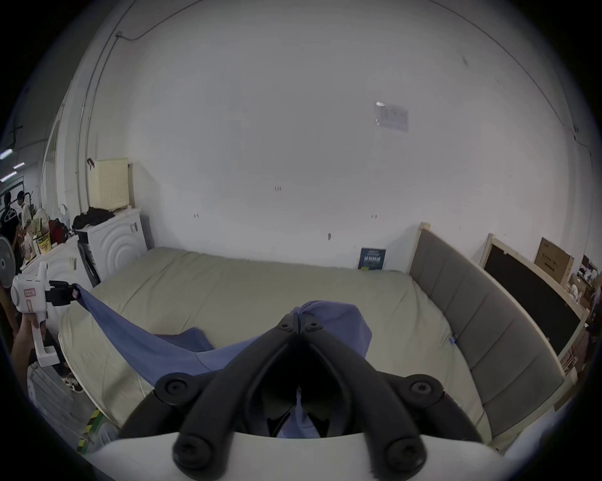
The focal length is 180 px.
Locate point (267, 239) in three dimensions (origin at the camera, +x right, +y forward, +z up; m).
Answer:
(-0.226, 1.198, 0.009)

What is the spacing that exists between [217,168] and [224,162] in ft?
0.24

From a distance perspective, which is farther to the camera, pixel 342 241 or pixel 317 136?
pixel 342 241

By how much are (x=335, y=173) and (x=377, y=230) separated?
1.486 feet

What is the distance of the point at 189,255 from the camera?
1.16 metres

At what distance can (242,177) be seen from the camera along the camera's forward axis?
1070 mm

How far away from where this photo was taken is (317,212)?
109.9cm

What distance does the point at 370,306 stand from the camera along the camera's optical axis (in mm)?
763

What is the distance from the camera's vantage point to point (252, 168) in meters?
1.04

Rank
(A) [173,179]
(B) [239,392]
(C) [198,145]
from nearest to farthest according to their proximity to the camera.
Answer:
(B) [239,392] → (C) [198,145] → (A) [173,179]

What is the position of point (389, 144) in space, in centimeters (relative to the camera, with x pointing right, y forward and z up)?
(53.8, 89.2, 58.6)

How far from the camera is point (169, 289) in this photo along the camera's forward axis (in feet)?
2.51

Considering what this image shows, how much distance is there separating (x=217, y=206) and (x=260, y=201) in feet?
1.08

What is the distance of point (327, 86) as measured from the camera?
0.81 m

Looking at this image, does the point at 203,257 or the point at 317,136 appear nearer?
the point at 317,136

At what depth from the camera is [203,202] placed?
1.16 metres

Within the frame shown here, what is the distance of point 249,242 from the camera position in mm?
1220

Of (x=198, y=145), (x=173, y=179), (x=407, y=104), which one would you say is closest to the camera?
(x=407, y=104)

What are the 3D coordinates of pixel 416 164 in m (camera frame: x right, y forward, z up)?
(0.728, 0.903, 0.483)

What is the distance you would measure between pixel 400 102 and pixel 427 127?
23.9 centimetres

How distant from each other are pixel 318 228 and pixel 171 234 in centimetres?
124.9

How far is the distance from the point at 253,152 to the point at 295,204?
42.4 cm

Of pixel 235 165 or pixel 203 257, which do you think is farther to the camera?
pixel 203 257
